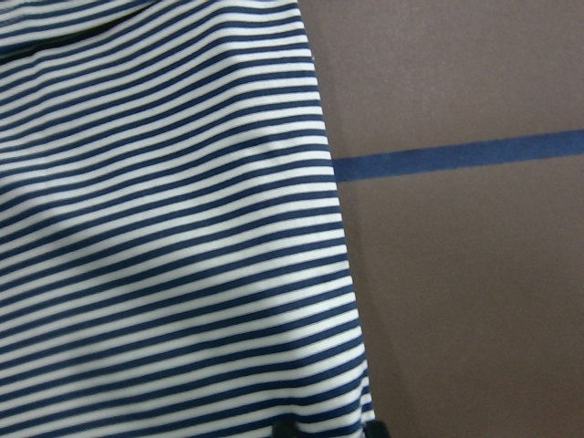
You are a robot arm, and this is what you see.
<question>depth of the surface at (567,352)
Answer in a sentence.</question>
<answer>The distance from the camera to the surface at (567,352) is 0.157 metres.</answer>
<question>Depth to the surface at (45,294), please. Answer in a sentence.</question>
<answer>Along the camera's viewing axis, the surface at (45,294) is 0.165 metres out.</answer>
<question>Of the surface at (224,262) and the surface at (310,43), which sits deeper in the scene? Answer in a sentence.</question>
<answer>From the camera's viewpoint, the farther of the surface at (224,262) and the surface at (310,43) is the surface at (310,43).</answer>
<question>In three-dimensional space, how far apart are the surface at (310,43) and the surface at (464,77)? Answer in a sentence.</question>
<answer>The real-world distance between the surface at (310,43) and the surface at (464,77) is approximately 0.066 metres.</answer>
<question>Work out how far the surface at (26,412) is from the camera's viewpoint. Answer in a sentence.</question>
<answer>The depth of the surface at (26,412) is 0.157 metres.</answer>
